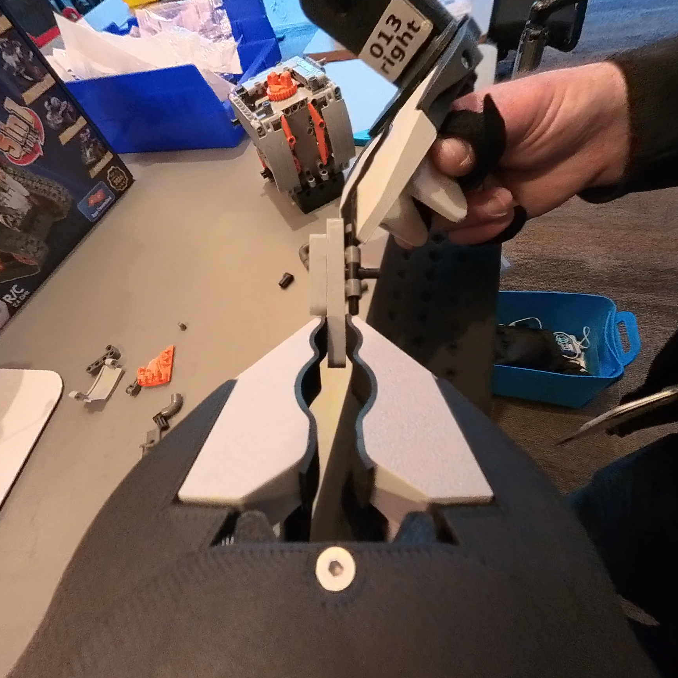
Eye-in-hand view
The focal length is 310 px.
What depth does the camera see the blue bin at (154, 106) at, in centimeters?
44.3 centimetres

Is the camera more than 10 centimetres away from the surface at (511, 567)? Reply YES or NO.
NO

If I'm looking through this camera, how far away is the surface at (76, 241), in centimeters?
42.3 centimetres

